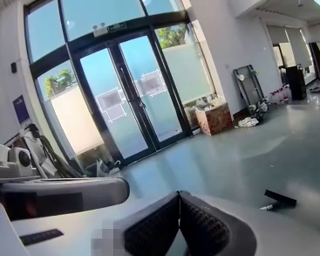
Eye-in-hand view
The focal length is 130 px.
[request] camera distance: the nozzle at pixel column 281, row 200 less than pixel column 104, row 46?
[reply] Yep
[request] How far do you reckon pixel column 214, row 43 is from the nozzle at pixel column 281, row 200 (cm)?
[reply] 299.0cm
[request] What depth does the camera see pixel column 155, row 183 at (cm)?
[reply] 173.9cm
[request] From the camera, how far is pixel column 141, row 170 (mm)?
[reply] 2316mm
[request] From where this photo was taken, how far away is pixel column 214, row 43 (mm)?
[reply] 2422mm
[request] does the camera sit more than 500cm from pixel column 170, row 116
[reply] Nope
